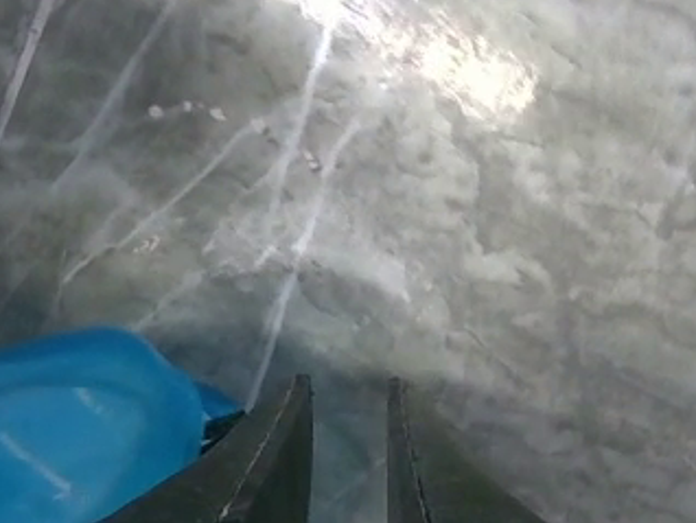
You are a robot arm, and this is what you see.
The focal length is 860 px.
* **estimated 3D distance, pixel 489,143 to pixel 138,25 (cm):** 7.0
* **estimated 3D distance, pixel 557,147 to pixel 613,33 (cm):** 2.0
* **estimated 3D distance, pixel 27,484 to pixel 292,163 (cm):** 7.0
* **depth to pixel 138,25 (cm):** 16.5
* **distance camera to pixel 557,147 (cm):** 14.1
* **pixel 613,33 or pixel 292,163 farther away:** pixel 292,163
* **depth of pixel 27,484 (cm):** 13.7
